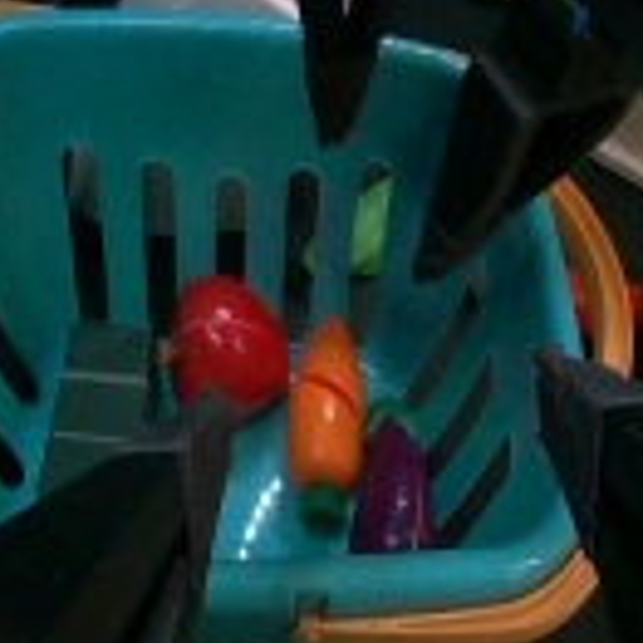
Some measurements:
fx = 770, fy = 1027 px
The image puts the point at (134, 22) at a depth of 29 centimetres.
From the look of it, the point at (257, 336) is 34 centimetres from the camera.
Looking at the point at (213, 95) and the point at (468, 2), what sits nearer the lens is the point at (213, 95).
The distance from the camera to the point at (252, 508) is 34 centimetres.
